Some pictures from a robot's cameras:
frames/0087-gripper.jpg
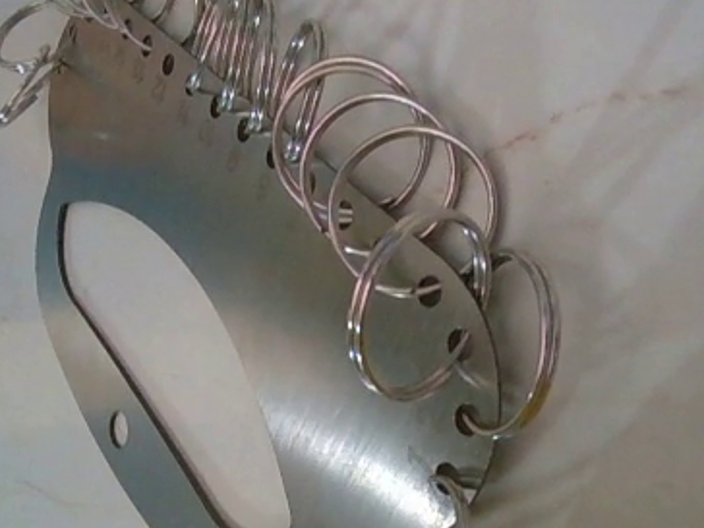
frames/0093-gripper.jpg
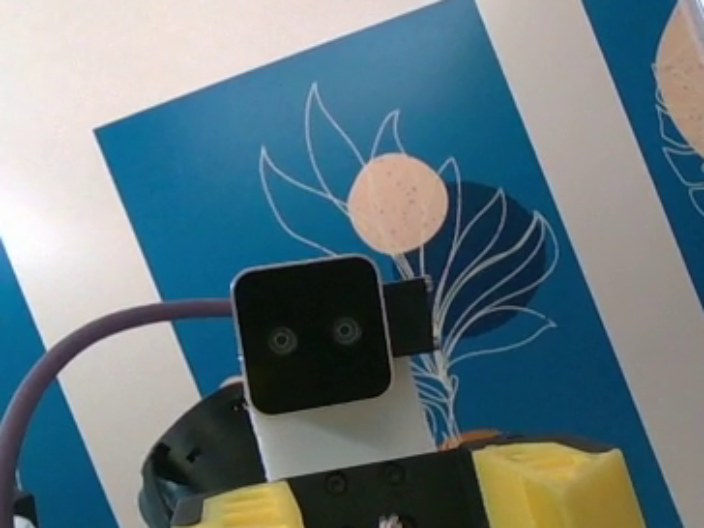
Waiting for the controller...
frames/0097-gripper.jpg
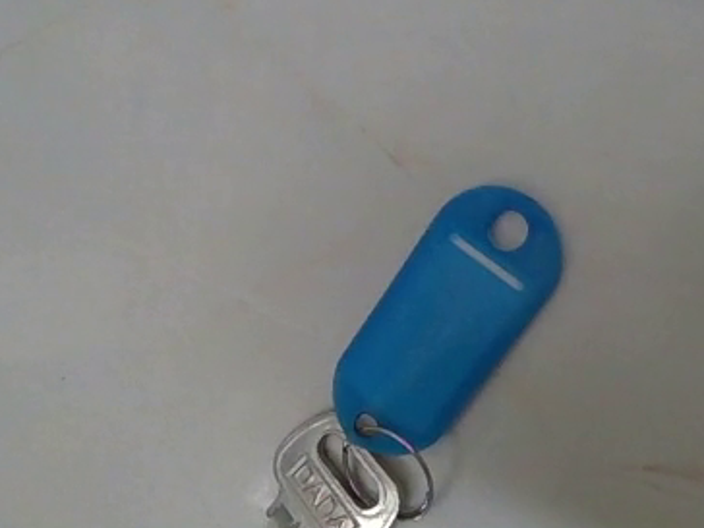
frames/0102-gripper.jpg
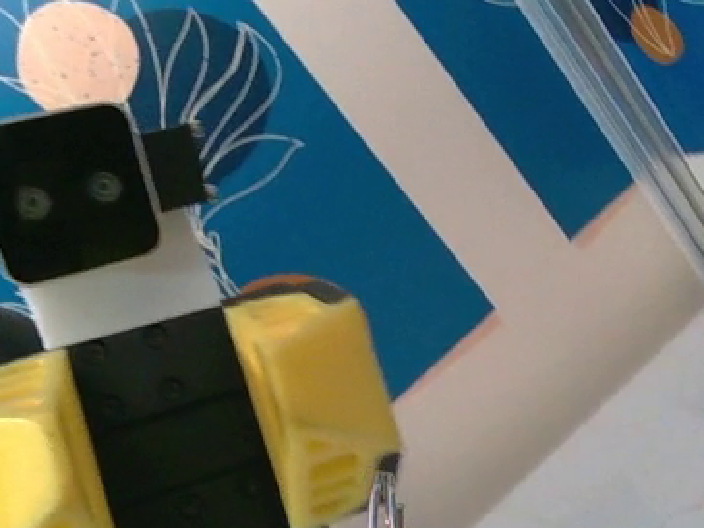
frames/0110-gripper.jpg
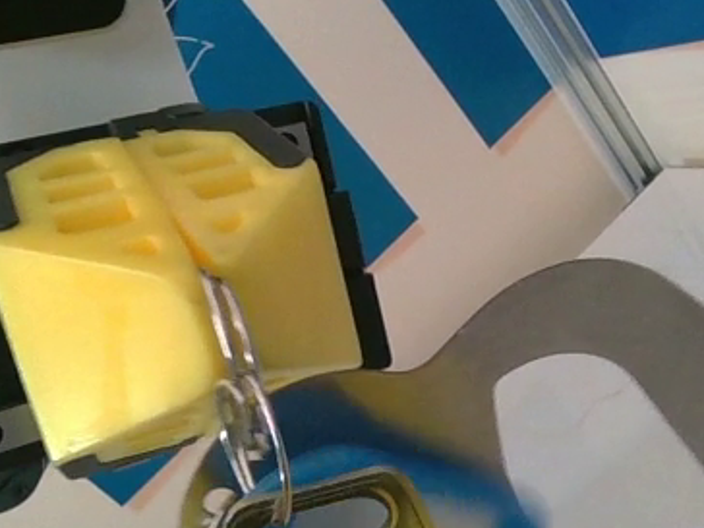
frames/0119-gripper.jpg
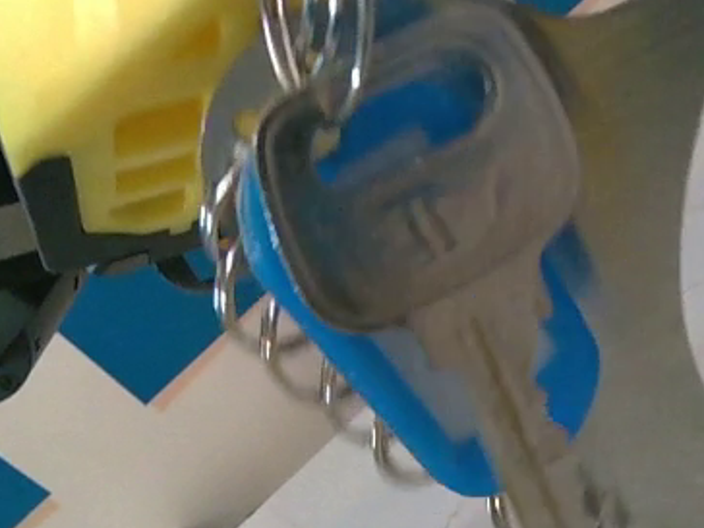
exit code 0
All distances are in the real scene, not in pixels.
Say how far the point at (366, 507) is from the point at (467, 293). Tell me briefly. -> Estimated: 582 millimeters.
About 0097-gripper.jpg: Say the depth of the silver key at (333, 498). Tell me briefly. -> Around 131 millimeters.
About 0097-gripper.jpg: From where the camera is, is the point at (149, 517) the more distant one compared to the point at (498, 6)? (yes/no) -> yes
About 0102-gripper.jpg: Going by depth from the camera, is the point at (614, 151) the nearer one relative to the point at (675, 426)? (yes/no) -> no
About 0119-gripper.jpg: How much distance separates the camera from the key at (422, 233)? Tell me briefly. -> 59 millimeters.
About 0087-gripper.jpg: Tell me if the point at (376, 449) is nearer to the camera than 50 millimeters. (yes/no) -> no
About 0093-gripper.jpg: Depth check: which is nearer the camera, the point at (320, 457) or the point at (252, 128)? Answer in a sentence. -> Pretty sure it's the point at (320, 457).
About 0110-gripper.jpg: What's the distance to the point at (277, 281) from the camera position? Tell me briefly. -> 101 millimeters or so.
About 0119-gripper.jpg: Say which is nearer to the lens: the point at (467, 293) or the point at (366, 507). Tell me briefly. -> the point at (467, 293)
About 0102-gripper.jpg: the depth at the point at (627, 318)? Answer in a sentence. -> The point at (627, 318) sits about 826 millimeters away.
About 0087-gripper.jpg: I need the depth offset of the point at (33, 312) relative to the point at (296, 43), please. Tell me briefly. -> Around 66 millimeters deeper.
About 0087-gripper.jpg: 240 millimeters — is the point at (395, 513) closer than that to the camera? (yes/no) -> yes
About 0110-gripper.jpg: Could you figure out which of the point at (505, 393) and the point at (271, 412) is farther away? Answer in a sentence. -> The farther one is the point at (505, 393).
